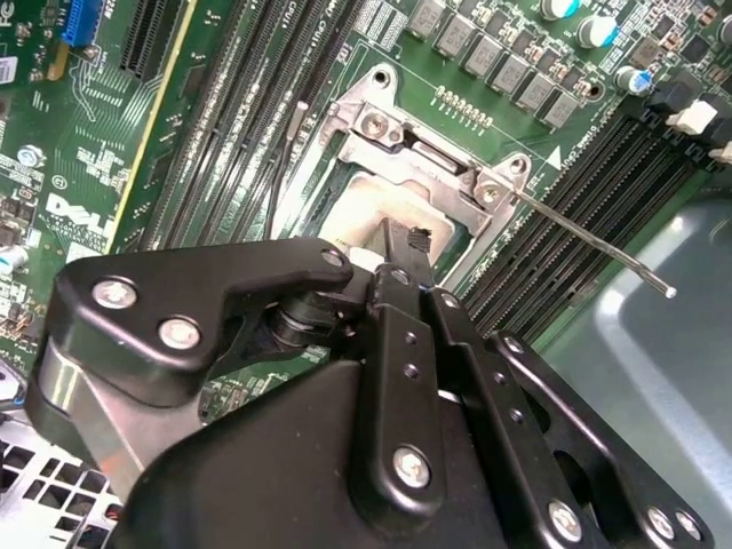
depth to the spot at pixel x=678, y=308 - 0.157 meters
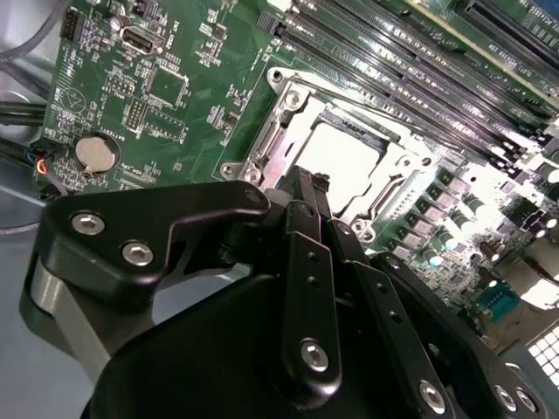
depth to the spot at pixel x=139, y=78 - 0.168 meters
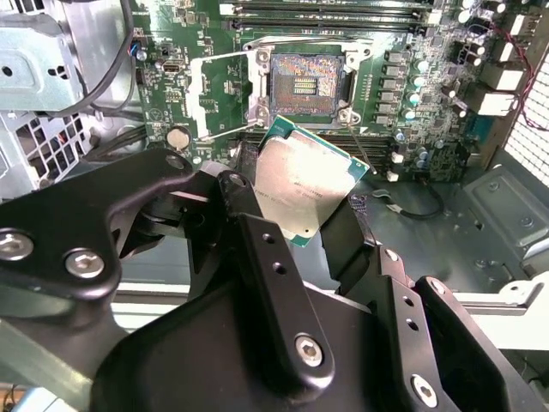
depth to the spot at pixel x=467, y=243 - 0.265 meters
